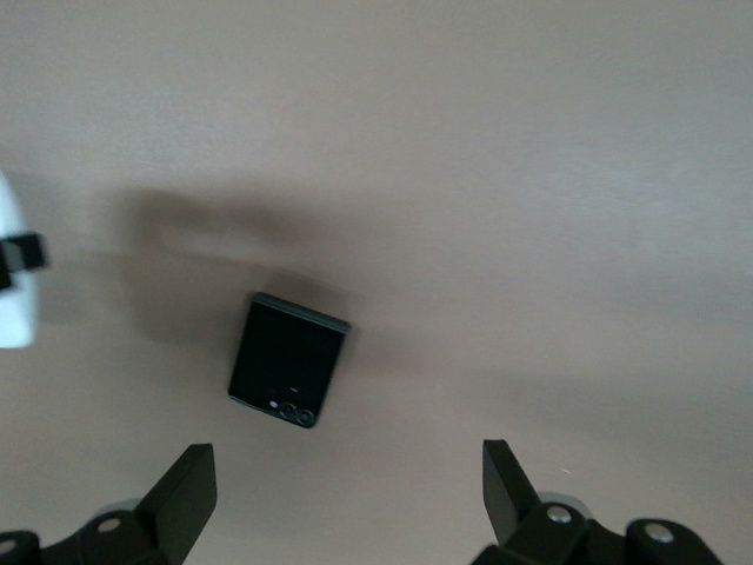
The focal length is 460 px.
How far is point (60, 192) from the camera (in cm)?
33.5
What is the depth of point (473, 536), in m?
0.34
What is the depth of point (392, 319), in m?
0.32
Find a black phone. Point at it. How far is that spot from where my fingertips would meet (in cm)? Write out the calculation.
Where the fingertips would meet: at (349, 450), depth ~ 16.4 cm
Black phone: at (291, 344), depth ~ 31.8 cm
Ahead = object depth - fingertip depth = 31.8 - 16.4 = 15.4 cm
Right of the fingertips ~ -5.1 cm
Down from the fingertips ~ -1.8 cm
Distance = sqrt(ahead**2 + right**2 + down**2) = sqrt(15.4**2 + (-5.1)**2 + (-1.8)**2) = 16.3 cm
